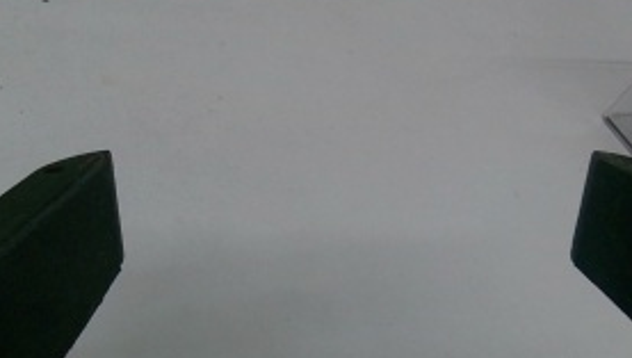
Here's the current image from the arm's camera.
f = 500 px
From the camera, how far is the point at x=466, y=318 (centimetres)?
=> roughly 17.0 centimetres
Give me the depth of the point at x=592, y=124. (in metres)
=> roughly 0.265 metres
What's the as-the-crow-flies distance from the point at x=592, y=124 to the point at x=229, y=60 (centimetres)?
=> roughly 19.4 centimetres
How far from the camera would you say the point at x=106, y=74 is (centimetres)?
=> roughly 20.2 centimetres
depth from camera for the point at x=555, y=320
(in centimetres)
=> roughly 17.8 centimetres
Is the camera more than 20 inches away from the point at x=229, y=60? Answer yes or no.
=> no
